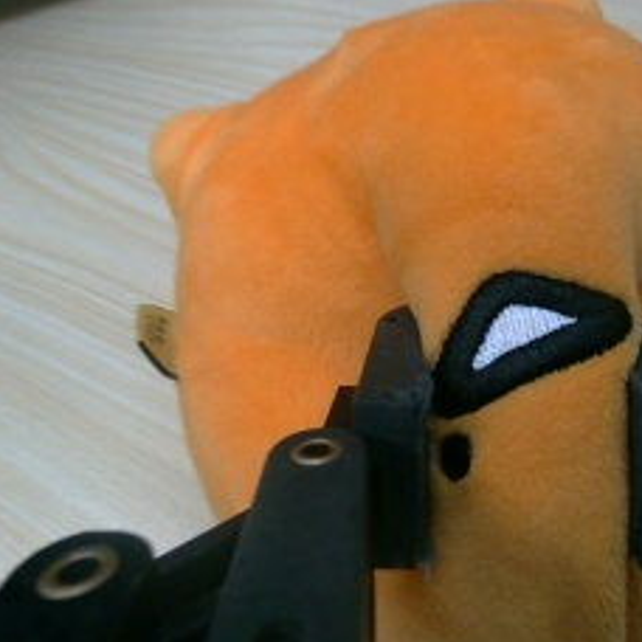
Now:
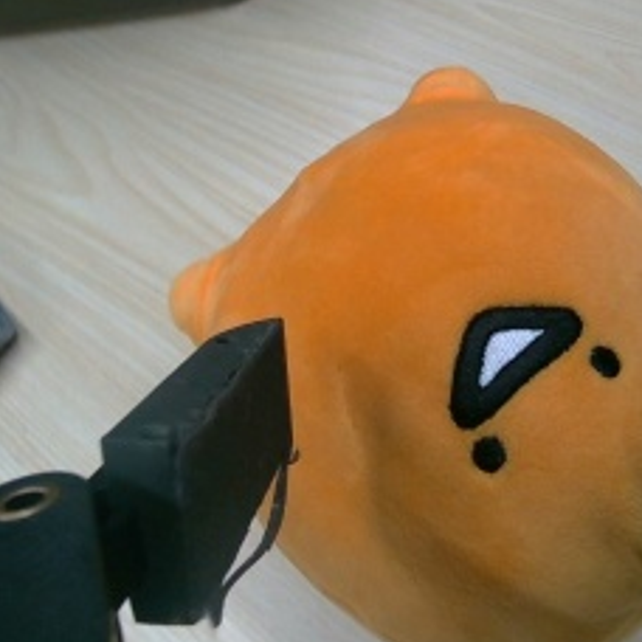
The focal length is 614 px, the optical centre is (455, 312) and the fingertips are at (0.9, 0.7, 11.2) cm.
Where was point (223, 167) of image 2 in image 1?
[123, 141]
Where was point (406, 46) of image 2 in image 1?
out of view
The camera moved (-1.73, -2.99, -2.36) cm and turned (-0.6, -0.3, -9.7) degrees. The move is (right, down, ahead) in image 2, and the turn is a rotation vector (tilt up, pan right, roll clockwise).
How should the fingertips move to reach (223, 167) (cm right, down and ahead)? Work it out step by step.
In image 1: (123, 141)
Lens distortion: small
Without the rotation = (123, 141) rotated by (0.6, 0.3, 9.7) degrees = (160, 81)
Disparity in y = 81 - 167 = -86 px
Pixels from centre = 81 - 312 = -231 px
Depth = (focal length * move down - pixels from centre * move ahead) / disparity = (614 * (-2.99) - (-231) * (-2.36)) / (-86) = (-1835.86 - 545.16) / (-86) = -2381.02 / (-86) = 27.7 cm
Right of the camera = (x - centre x) * depth / focal length = (223 - 455) * 27.7 / 614 = -10.5 cm
Down from the camera = (y - centre y) * depth / focal length = (167 - 312) * 27.7 / 614 = -6.5 cm
From the fingertips = (right, down, depth) - fingertips = (-10.5, -6.5, 27.7) - (0.9, 0.7, 11.2) = (-11.4, -7.2, 16.5) cm
Is that point where the fingertips would close? no
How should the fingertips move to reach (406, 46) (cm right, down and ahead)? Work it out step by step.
In image 1: out of view, so can't triangulate
Estimated depth ~ 30.2 cm
Right of the camera = (x - centre x) * depth / focal length = (406 - 455) * 30.2 / 614 = -2.4 cm
Down from the camera = (y - centre y) * depth / focal length = (46 - 312) * 30.2 / 614 = -13.1 cm
From the fingertips = (right, down, depth) - fingertips = (-2.4, -13.1, 30.2) - (0.9, 0.7, 11.2) = (-3.3, -13.8, 19.0) cm
Is that point where the fingertips would close? no
